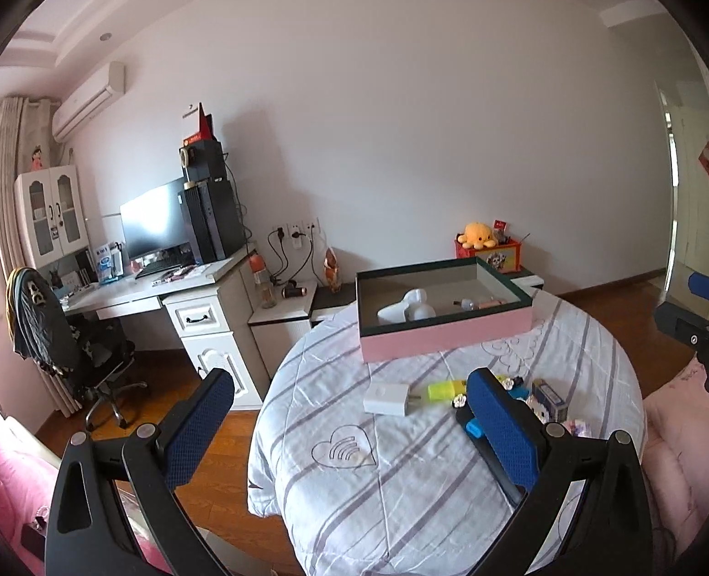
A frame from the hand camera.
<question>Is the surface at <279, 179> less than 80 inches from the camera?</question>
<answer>Yes</answer>
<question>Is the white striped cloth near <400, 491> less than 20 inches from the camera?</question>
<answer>Yes</answer>
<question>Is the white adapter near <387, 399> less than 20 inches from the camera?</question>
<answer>Yes</answer>
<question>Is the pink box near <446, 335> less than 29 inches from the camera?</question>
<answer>Yes</answer>
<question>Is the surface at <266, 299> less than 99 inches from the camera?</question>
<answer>Yes</answer>
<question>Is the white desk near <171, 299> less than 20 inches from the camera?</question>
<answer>No</answer>
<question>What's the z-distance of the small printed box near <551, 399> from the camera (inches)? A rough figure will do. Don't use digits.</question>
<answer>Nine inches</answer>
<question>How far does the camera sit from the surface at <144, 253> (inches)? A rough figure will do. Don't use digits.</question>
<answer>Fifty-three inches</answer>
